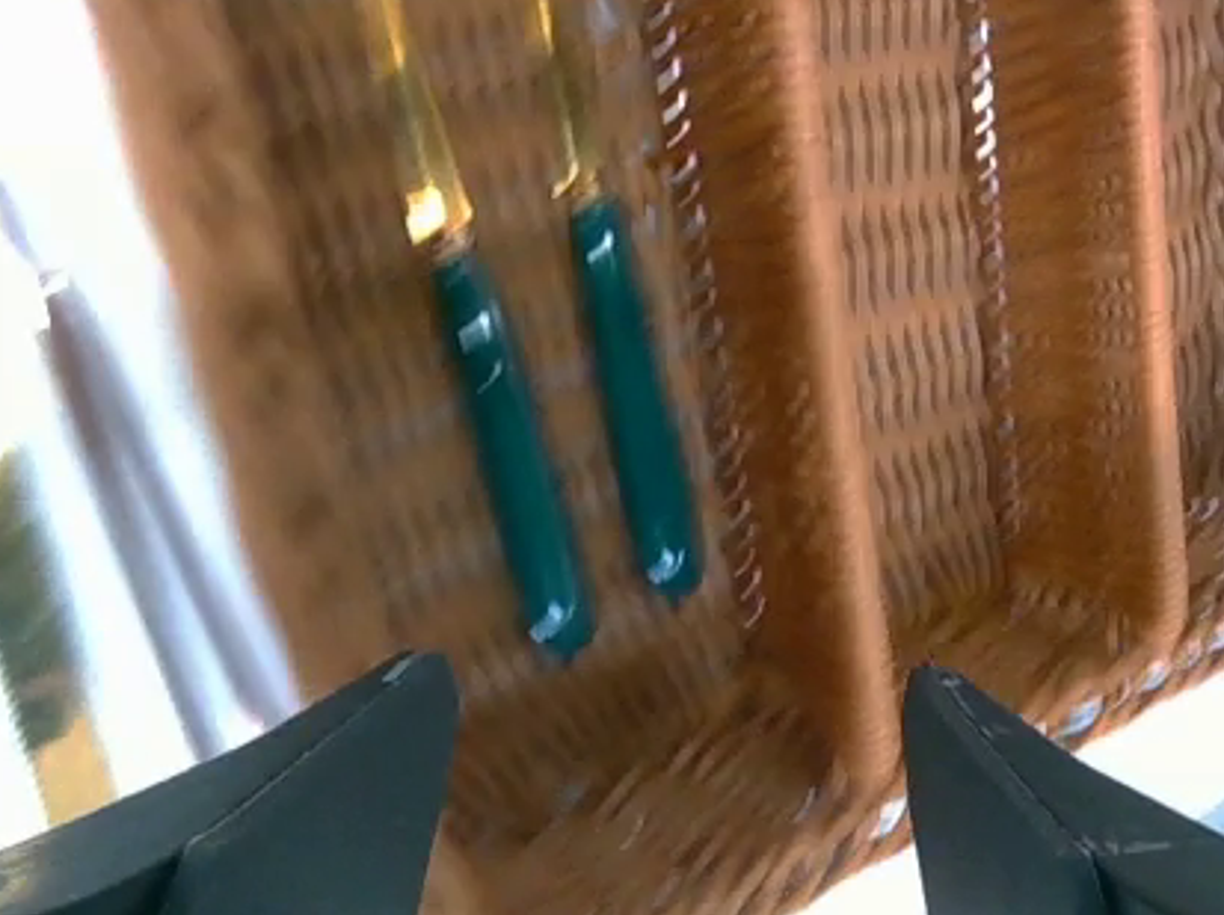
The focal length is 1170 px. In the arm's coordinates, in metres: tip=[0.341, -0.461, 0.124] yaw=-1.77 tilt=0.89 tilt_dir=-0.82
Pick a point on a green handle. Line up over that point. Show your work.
Green handle: pixel (644, 442)
Where the gripper would land: (416, 569)
Error right in the image ≈ 0.046 m
Error up in the image ≈ 0.023 m
Image right, in the arm's axes = (cos(yaw), sin(yaw)) = (cos(-1.77), sin(-1.77)) = (-0.198, -0.980)
Image up, in the arm's axes = (-sin(yaw), cos(yaw)) = (0.980, -0.198)
Move = error right · image right + error up · image up = 0.046 · (-0.198, -0.980) + 0.023 · (0.980, -0.198) = (0.013, -0.050) m
New position = tip + move = (0.341, -0.461) + (0.013, -0.050) = (0.354, -0.511) m
Distance to move = √(0.013² + (-0.050)²) = 0.052 m
Lined up before moving (within 0.02 m)? 0.052 ≥ 0.02, so no
